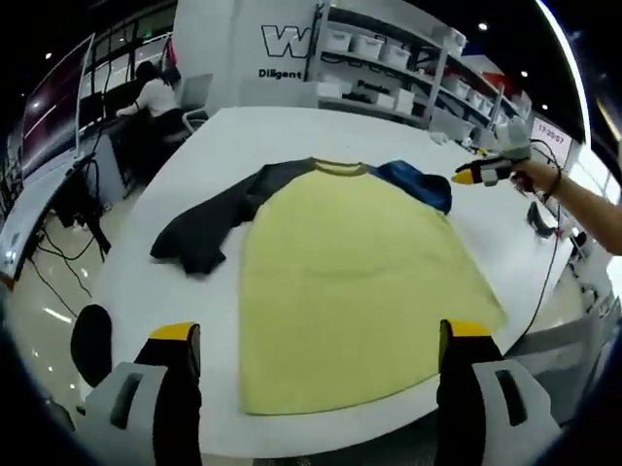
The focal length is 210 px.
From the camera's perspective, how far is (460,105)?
8.086ft

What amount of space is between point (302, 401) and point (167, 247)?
226mm

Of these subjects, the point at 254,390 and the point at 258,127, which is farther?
the point at 258,127

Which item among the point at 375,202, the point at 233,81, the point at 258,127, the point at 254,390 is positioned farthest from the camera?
the point at 233,81

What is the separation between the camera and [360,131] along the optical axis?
0.71m

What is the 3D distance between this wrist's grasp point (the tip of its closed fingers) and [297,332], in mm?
72

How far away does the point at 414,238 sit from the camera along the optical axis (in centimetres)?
29.8

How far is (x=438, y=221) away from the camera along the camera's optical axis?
0.34 meters

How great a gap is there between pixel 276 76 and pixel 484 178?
2611 millimetres

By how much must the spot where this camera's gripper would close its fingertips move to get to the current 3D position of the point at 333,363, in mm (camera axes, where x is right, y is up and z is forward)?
(19, -69, 36)

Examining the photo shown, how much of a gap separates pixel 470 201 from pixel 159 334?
663mm

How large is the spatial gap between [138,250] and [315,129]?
62.6cm

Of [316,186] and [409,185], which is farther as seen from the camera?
[409,185]

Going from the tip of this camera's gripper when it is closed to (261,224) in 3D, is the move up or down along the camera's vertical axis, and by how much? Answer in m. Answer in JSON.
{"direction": "up", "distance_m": 0.061}

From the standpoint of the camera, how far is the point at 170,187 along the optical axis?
319 millimetres

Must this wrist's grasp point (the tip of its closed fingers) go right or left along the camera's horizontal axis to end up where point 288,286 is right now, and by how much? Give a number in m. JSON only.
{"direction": "left", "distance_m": 0.027}

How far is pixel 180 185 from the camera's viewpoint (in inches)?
12.85

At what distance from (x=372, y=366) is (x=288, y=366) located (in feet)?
0.26

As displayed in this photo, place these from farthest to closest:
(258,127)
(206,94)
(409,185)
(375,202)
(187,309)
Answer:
(206,94)
(258,127)
(409,185)
(375,202)
(187,309)

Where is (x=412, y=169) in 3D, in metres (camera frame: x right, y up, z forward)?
(0.239, 0.155, 0.452)

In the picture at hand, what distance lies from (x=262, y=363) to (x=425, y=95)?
359.5cm

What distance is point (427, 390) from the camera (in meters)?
0.14

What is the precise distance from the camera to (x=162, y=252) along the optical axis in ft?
0.68

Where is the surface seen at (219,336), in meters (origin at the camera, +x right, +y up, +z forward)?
(-0.093, -0.100, 0.165)

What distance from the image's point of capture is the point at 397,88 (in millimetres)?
1928

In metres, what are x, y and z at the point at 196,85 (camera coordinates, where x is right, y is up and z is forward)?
(-1.177, 1.455, 1.400)
